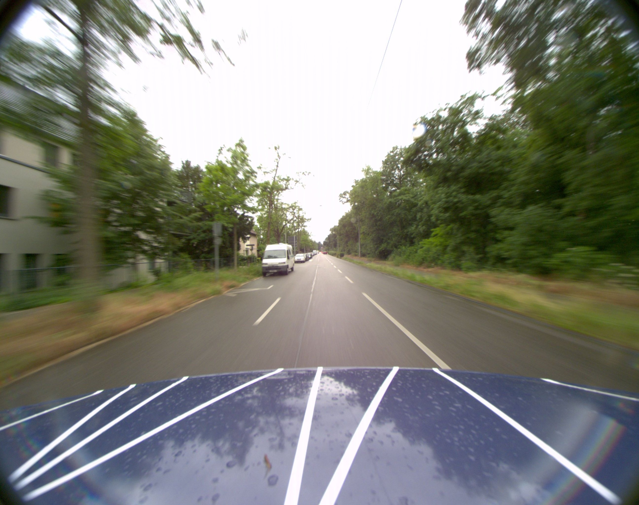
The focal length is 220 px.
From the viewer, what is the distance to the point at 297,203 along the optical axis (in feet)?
98.8

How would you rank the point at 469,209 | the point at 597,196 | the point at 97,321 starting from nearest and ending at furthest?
the point at 97,321 → the point at 597,196 → the point at 469,209

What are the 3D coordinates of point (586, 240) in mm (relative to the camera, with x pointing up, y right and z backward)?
(718, 13259, -11199)

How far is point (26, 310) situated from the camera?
6856 millimetres

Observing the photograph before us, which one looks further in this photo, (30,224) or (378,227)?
(378,227)

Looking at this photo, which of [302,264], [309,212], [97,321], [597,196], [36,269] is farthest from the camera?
[309,212]

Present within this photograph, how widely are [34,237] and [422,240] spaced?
33.3 metres

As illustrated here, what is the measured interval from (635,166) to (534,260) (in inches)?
199

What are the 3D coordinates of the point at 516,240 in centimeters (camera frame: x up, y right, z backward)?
(86, 1126, -1290)

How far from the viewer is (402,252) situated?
33865 mm

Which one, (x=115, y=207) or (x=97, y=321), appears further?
(x=115, y=207)

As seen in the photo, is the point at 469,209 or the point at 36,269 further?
the point at 469,209

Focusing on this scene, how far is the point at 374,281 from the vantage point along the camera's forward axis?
515 inches

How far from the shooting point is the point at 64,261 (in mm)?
9540

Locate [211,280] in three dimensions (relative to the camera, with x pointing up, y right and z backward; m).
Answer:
(-1.22, -5.15, -10.61)

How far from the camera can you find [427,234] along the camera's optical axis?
1200 inches

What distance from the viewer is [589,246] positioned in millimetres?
11490

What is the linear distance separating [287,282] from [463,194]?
16057 mm

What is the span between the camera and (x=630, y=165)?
8.70 metres

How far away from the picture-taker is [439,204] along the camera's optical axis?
59.0ft

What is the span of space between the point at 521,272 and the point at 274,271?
16669mm

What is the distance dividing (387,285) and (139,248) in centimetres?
1464

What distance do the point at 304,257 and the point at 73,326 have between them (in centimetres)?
3308
